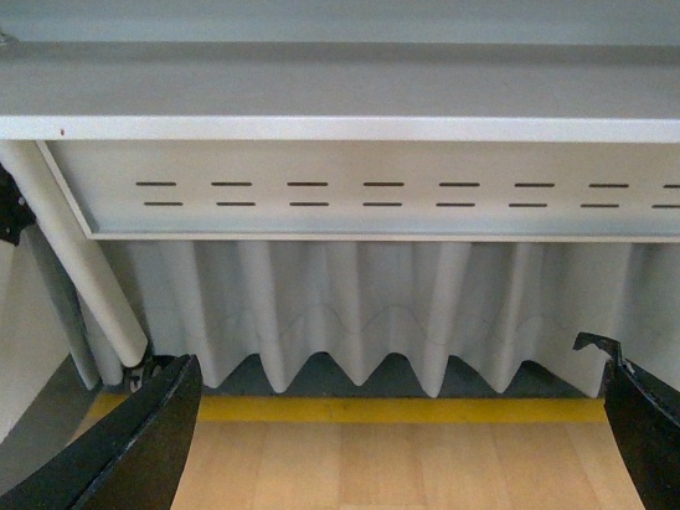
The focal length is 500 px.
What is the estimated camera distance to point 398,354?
2.881 feet

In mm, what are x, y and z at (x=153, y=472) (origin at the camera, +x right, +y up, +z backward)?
(-30, -35, -81)

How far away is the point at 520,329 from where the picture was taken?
80.3 cm

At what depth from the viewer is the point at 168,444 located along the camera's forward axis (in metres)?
0.085

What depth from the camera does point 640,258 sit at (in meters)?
0.692

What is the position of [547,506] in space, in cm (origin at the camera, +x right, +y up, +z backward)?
(28.1, -34.1, -66.1)

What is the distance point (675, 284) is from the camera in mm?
689

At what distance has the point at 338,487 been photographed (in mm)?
693

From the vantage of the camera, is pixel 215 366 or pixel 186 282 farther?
pixel 215 366

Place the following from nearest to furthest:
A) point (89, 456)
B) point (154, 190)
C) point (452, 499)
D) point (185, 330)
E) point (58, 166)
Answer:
1. point (89, 456)
2. point (58, 166)
3. point (154, 190)
4. point (452, 499)
5. point (185, 330)

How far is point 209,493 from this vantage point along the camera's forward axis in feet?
2.244

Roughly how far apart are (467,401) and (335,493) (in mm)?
262

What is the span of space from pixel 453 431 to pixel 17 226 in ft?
2.133

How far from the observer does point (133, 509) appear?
76 mm

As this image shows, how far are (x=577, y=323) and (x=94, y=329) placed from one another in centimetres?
70.9

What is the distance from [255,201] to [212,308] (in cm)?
21.6

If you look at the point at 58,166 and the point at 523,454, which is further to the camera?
the point at 523,454

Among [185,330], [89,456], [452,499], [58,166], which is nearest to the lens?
[89,456]

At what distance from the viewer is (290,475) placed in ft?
2.319

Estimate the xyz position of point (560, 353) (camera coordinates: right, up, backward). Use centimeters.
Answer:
(35.0, -15.6, -77.9)

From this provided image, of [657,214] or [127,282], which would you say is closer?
[657,214]

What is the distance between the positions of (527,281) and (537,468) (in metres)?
0.271

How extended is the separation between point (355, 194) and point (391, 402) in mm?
389
